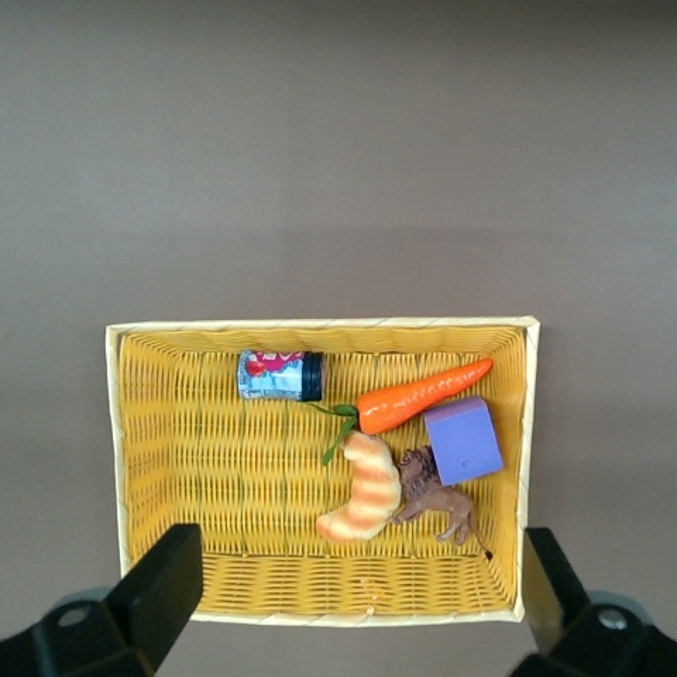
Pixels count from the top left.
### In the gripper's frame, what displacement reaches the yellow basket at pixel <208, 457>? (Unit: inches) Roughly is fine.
left 7 in, down 4 in, forward 15 in

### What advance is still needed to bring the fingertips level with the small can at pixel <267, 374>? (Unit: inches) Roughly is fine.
14 in

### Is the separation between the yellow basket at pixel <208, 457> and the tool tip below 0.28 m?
no

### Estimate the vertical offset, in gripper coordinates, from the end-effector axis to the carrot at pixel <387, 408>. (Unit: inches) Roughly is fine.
down 2 in

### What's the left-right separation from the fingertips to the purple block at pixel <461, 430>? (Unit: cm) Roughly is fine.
right 7 cm

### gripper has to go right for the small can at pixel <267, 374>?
no

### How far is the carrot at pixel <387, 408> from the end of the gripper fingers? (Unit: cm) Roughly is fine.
36 cm

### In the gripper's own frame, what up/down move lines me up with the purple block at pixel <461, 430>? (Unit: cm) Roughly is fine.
down 6 cm

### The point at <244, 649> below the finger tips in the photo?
yes

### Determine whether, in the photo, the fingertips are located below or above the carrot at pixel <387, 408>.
below

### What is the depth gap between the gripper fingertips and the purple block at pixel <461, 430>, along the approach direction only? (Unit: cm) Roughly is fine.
33 cm

